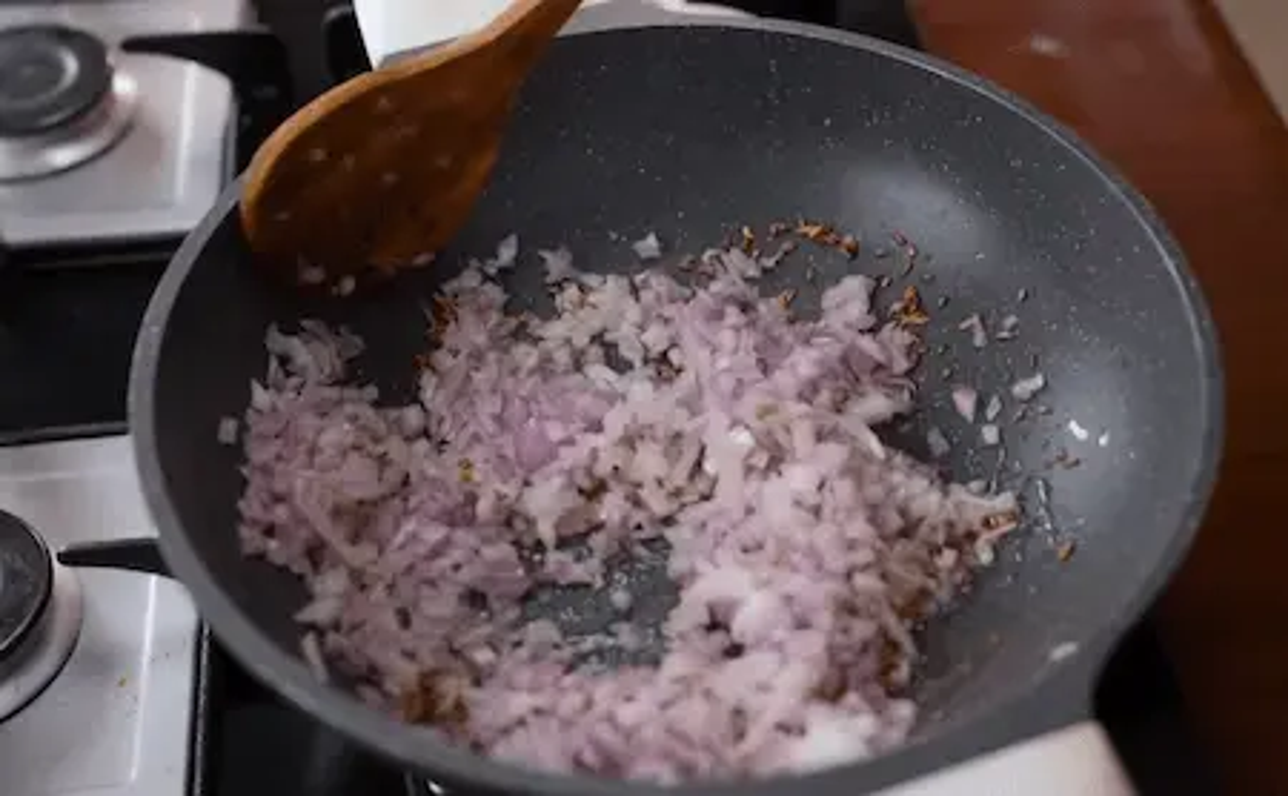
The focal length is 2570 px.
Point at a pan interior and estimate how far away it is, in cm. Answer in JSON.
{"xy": [865, 184], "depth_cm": 69.8}
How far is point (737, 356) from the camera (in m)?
0.677
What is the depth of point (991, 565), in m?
0.638
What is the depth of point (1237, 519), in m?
0.680
